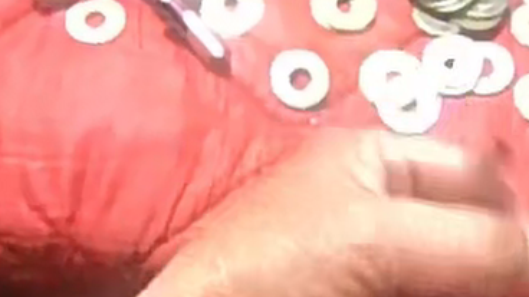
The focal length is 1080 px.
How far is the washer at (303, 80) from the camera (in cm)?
39.8
